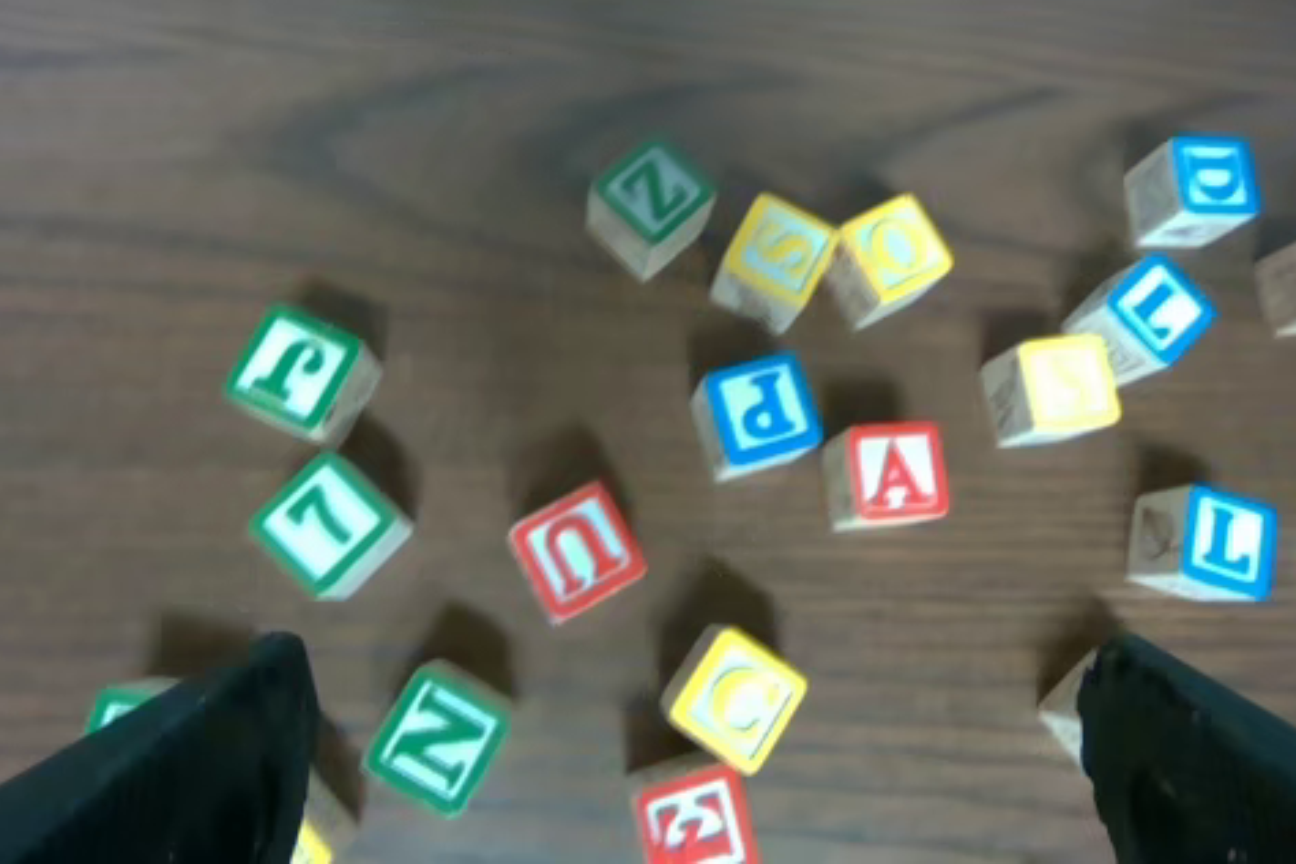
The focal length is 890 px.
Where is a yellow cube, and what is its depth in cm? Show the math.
Pixel: (780, 250)
Endpoints: (747, 315), (801, 211)
Span in pixels = √((801 - 747)² + (315 - 211)²) = 117 px
Actual span ≈ 3.9 cm
Distance = focal length · actual span / span in pixels = 890 · 3.9 / 117 = 29.7 cm
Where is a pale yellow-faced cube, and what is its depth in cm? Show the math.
Pixel: (1048, 381)
Endpoints: (989, 403), (1112, 375)
Span in pixels = √((1112 - 989)² + (403 - 375)²) = 126 px
Actual span ≈ 4.0 cm
Distance = focal length · actual span / span in pixels = 890 · 4.0 / 126 = 28.3 cm
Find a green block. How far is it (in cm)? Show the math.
Pixel: (433, 750)
Endpoints: (395, 710), (488, 767)
Span in pixels = √((488 - 395)² + (767 - 710)²) = 109 px
Actual span ≈ 2.9 cm
Distance = focal length · actual span / span in pixels = 890 · 2.9 / 109 = 23.7 cm
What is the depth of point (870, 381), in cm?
31.0
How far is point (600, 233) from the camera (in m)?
0.306
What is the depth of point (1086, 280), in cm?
33.2
